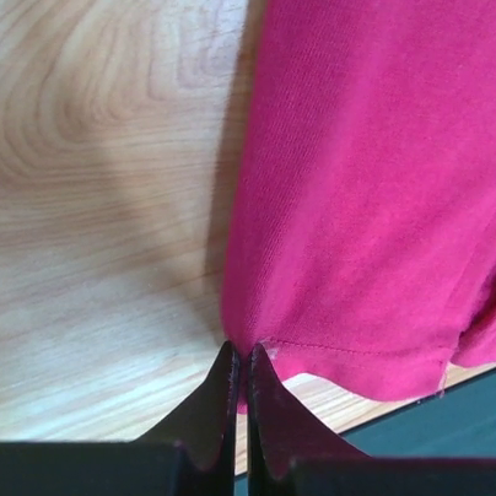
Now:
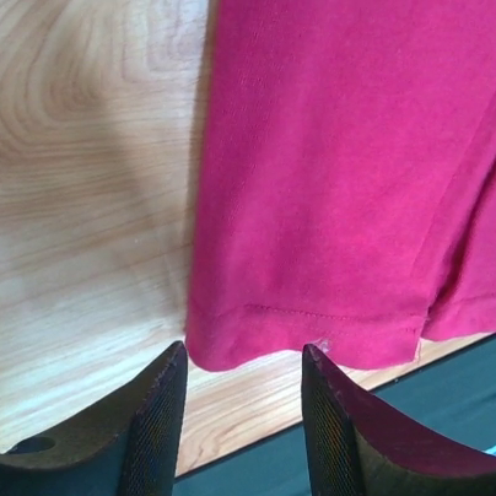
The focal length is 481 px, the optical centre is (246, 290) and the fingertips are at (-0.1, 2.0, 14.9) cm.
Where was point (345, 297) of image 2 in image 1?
[371, 332]
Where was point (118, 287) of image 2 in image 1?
[131, 317]
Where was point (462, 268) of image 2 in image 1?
out of view
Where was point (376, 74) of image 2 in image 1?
[431, 91]
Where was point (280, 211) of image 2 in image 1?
[311, 241]
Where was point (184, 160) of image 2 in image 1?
[210, 185]
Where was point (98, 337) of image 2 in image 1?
[110, 366]
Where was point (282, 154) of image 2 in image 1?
[321, 180]
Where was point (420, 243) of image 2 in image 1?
[460, 274]
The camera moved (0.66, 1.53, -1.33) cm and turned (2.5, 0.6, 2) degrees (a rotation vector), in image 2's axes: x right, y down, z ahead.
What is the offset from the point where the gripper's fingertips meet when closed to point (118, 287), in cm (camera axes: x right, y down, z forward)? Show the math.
In image 1: (131, 317)
Lens distortion: small
Corrected for the turn = (131, 317) rotated by (-2.5, -0.6, -2) degrees = (127, 342)
Shift in y = 342 − 287 = 55 px
Pixels from centre = 342 − 290 = 52 px
Depth = (focal length × move down − pixels from centre × move ahead) ÷ shift = (481 × 1.53 − 52 × (-1.33)) ÷ 55 = (735.93 − (-69.16)) ÷ 55 = 805.09 ÷ 55 = 14.6 cm
Right of the camera = (x − centre x) × depth ÷ focal length = (118 − 246) × 14.6 ÷ 481 = -3.9 cm
Down from the camera = (y − centre y) × depth ÷ focal length = (287 − 290) × 14.6 ÷ 481 = -0.1 cm
From the fingertips = (right, down, depth) − fingertips = (-3.9, -0.1, 14.6) − (-0.1, 2.0, 14.9) = (-3.8, -2.1, -0.3) cm
Between the fingers? maybe
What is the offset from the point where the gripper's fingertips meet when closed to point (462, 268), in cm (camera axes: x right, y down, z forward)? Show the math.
In image 1: out of view, so can't triangulate
Depth ≈ 19.0 cm
Right of the camera = (x − centre x) × depth ÷ focal length = (462 − 246) × 19.0 ÷ 481 = 8.5 cm
Down from the camera = (y − centre y) × depth ÷ focal length = (268 − 290) × 19.0 ÷ 481 = -0.9 cm
From the fingertips = (right, down, depth) − fingertips = (8.5, -0.9, 19.0) − (-0.1, 2.0, 14.9) = (8.6, -2.9, 4.1) cm
Between the fingers? no
